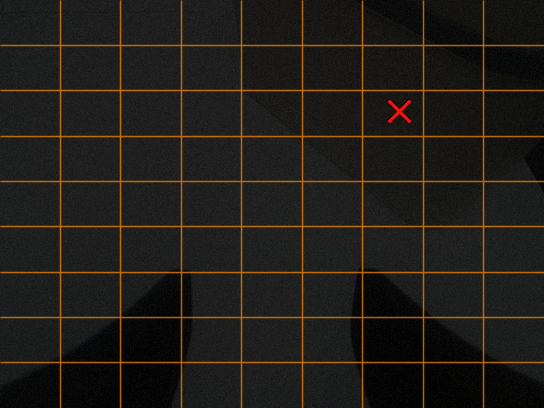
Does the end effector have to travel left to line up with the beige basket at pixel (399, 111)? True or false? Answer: False.
